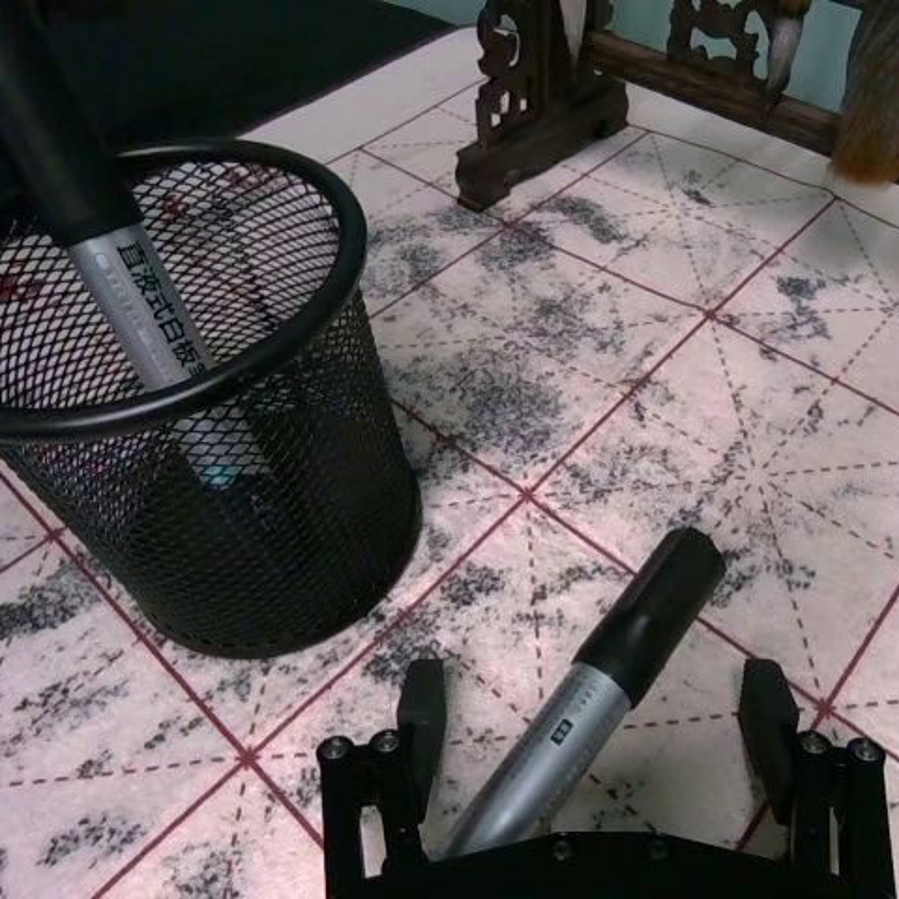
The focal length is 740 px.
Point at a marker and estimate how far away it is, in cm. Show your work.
Location: (624, 639)
Edges: (560, 683), (616, 726)
Size in pixels = sqrt((616 - 560)^2 + (726 - 683)^2) = 71 px
Physical size ≈ 1.6 cm
Distance = focal length * physical size / size in pixels = 740 * 1.6 / 71 = 16.7 cm
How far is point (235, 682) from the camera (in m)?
0.188
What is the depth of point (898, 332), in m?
0.265
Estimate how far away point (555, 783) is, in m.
0.161
